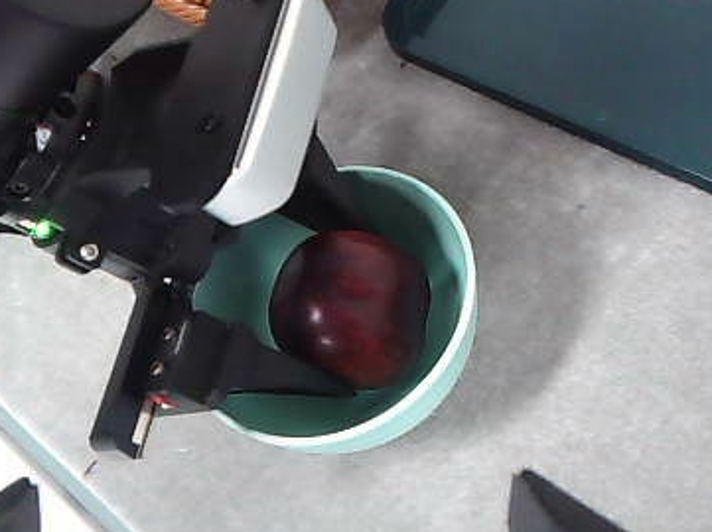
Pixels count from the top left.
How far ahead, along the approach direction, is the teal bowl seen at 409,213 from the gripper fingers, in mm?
Approximately 229mm.

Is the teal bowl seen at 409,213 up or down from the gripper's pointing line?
Go down.

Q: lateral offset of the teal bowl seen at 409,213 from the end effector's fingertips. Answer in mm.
Estimate: 52mm to the right.

